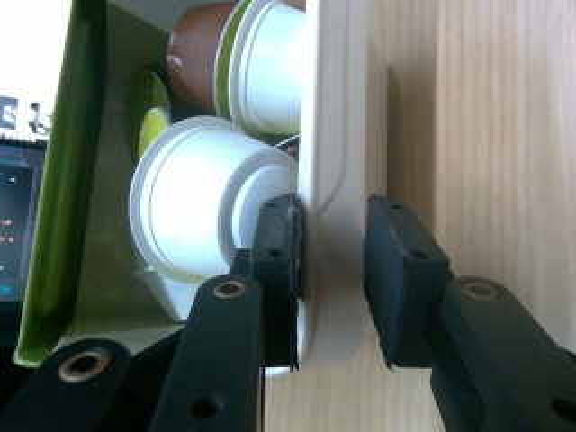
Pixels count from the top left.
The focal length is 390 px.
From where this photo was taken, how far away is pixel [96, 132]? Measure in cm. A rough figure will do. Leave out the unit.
16
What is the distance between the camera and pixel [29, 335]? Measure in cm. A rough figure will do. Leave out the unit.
13
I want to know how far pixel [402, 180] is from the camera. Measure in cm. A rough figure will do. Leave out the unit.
16
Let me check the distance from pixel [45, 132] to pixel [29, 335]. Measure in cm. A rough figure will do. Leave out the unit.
176
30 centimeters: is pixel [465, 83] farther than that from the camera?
no
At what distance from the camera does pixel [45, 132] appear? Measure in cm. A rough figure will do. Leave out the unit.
160
